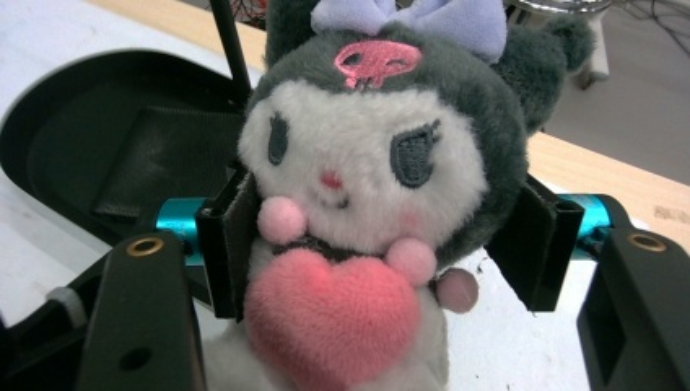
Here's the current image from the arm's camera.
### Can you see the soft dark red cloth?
No.

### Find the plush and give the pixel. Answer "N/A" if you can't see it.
(375, 188)

